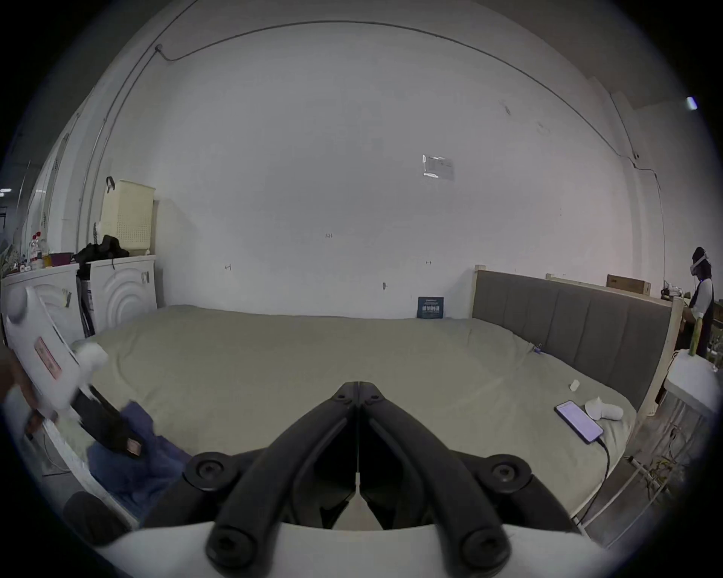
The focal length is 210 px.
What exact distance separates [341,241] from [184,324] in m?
0.98

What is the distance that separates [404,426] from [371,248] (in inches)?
47.82

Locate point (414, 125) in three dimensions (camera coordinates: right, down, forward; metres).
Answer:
(0.357, -1.104, 1.141)

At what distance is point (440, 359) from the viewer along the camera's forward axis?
698 mm

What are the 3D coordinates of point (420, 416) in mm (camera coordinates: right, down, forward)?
(132, 286, 416)

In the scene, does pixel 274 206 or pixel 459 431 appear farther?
pixel 274 206

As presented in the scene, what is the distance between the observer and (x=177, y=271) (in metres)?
1.15

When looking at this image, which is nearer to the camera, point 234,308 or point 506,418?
point 506,418

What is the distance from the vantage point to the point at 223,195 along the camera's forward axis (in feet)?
3.64

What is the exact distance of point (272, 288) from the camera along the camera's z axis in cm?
122.6

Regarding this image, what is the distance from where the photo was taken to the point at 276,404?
1.391ft

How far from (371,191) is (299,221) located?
18.19 inches

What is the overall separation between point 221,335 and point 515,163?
2242 millimetres

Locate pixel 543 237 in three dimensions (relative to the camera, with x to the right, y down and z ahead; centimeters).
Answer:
(152.9, -43.5, 134.2)

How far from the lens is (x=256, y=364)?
0.59 m

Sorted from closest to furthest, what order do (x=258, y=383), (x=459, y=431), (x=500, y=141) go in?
1. (x=459, y=431)
2. (x=258, y=383)
3. (x=500, y=141)

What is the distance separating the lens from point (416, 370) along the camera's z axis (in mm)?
624

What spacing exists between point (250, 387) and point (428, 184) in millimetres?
1384

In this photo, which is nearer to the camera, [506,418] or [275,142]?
[506,418]

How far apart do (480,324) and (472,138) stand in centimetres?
132.0

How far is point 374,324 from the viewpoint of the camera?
3.685 ft

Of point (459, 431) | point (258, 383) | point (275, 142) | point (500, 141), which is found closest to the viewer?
point (459, 431)

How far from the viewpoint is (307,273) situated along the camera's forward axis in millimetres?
1233
